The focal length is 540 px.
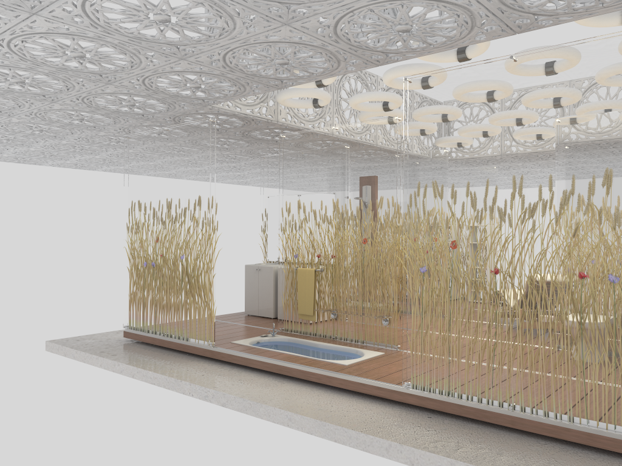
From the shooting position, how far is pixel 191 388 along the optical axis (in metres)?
5.23

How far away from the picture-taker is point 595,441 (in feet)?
11.7

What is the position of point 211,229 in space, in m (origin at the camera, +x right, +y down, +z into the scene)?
(-1.15, -0.05, 6.20)

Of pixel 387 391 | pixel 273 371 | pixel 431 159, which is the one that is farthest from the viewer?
pixel 273 371

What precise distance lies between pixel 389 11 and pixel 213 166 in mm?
2598

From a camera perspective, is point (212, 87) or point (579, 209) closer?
point (579, 209)

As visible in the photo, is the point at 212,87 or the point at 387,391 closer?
the point at 387,391

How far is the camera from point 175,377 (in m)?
5.43

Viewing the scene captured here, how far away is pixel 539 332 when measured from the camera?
3789 millimetres

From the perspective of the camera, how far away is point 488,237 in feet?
13.2

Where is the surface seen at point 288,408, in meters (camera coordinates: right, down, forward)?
(-0.19, 1.46, 4.50)

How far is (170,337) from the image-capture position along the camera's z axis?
657 centimetres

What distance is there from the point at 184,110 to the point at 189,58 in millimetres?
1994

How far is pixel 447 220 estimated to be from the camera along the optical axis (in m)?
4.24

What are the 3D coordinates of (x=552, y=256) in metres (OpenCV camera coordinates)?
(1.68, 0.16, 3.74)

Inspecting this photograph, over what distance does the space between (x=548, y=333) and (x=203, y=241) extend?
3.83 metres

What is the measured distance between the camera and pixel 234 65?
4.82 m

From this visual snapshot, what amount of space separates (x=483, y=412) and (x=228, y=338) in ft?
11.4

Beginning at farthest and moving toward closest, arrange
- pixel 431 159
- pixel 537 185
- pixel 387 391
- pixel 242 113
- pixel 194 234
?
pixel 242 113 > pixel 194 234 > pixel 387 391 > pixel 431 159 > pixel 537 185

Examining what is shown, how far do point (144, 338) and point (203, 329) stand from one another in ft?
4.12

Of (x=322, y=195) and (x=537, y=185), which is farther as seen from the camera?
(x=322, y=195)

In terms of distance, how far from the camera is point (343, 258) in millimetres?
6446

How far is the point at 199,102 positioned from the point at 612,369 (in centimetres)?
483
